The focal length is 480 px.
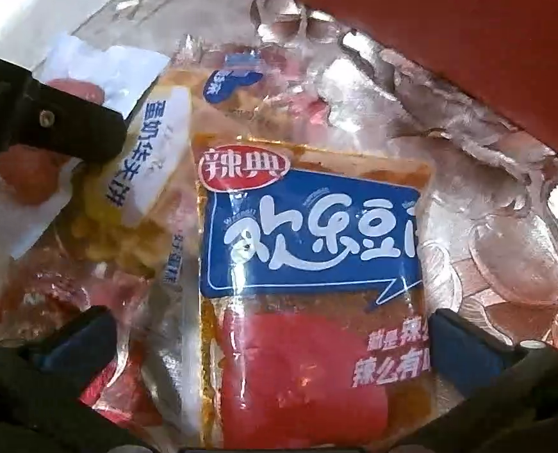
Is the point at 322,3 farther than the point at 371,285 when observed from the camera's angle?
Yes

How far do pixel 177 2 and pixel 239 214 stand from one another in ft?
0.51

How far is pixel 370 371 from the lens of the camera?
12.0 cm

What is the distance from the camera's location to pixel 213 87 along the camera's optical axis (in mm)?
160

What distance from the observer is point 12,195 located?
0.497 ft

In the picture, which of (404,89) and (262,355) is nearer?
(262,355)

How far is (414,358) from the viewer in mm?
124

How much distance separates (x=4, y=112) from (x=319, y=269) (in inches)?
3.42

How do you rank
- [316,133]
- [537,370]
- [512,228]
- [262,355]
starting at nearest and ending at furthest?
[537,370] < [262,355] < [512,228] < [316,133]

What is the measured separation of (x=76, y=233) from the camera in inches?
6.80

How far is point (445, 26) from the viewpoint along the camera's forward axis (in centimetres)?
16.1

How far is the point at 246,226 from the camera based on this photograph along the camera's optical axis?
0.424 feet

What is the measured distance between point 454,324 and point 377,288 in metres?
0.02

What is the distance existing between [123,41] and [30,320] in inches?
5.60

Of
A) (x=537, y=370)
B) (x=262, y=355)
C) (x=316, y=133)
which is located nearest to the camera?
(x=537, y=370)

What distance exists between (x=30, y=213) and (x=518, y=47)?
0.18 m

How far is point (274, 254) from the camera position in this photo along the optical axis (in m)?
0.13

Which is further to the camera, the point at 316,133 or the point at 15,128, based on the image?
the point at 316,133

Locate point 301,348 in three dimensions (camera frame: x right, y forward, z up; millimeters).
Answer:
(6, 119, -31)

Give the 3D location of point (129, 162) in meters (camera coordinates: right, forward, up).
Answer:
(-0.050, 0.154, 0.021)

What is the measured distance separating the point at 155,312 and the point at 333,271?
7.1 centimetres

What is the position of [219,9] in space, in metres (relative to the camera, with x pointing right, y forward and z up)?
(-0.030, 0.220, 0.108)

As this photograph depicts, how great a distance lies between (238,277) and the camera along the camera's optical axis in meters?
0.12
